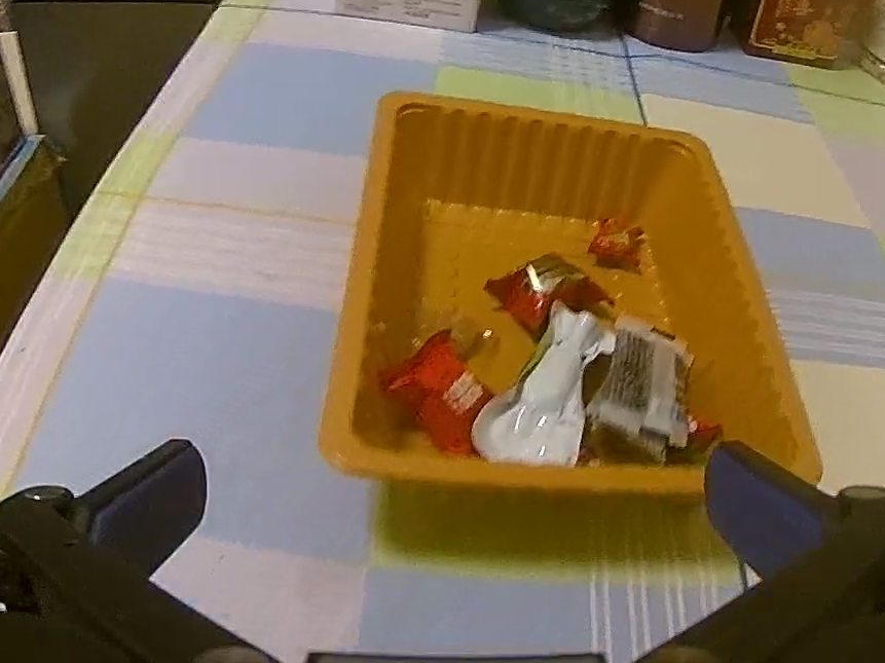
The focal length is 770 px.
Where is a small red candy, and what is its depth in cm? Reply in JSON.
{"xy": [434, 382], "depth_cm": 35.2}
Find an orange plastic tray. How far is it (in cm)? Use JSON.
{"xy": [474, 187], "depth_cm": 49.5}
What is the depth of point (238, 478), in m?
0.337
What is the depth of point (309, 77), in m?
0.600
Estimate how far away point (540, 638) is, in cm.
29.6
